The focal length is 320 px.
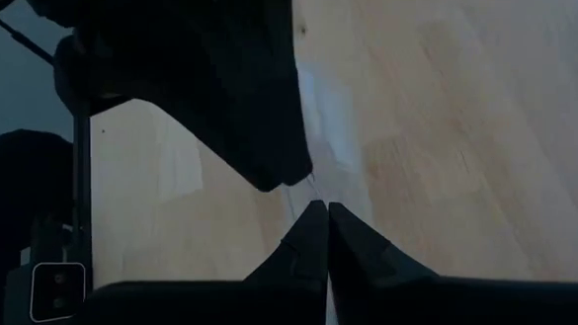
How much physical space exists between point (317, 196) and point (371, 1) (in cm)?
19.1

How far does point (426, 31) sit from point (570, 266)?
20.4 centimetres

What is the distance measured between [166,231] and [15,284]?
0.362 feet

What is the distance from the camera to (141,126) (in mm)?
320

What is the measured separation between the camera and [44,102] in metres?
0.366

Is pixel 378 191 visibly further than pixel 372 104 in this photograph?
No

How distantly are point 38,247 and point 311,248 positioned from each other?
28.3cm

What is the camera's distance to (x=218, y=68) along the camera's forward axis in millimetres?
93

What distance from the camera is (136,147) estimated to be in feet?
1.028

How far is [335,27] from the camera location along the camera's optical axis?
29.9cm

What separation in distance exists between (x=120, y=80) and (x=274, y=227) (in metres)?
0.170

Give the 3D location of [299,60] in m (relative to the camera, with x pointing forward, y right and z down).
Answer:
(0.298, 0.010, -0.095)

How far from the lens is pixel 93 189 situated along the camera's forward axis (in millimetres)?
311

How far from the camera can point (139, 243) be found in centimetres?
28.1

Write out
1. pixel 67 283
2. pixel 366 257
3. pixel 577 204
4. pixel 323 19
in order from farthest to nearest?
pixel 323 19, pixel 67 283, pixel 577 204, pixel 366 257

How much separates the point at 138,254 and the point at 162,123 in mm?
124

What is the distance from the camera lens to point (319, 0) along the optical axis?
31.3cm

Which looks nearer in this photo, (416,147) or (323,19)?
(416,147)

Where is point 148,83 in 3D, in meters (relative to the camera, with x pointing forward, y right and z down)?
(0.113, -0.050, -0.028)

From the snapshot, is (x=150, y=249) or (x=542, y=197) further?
(x=150, y=249)

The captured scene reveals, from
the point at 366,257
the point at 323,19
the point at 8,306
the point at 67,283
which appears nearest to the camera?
the point at 366,257

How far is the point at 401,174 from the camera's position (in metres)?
0.244

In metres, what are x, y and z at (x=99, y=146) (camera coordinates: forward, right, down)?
(0.326, -0.194, -0.016)
